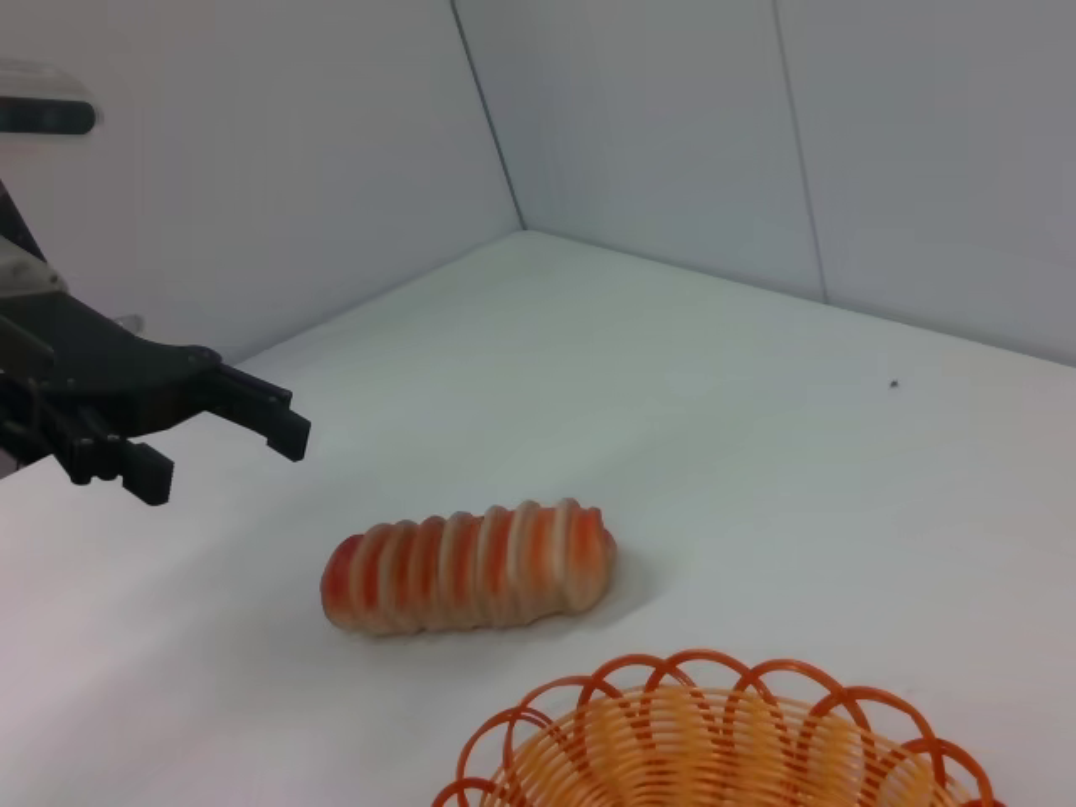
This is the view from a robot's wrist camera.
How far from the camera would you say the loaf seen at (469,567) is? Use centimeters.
About 45.7 cm
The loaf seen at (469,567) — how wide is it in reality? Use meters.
About 0.054 m
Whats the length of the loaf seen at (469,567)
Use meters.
About 0.143 m
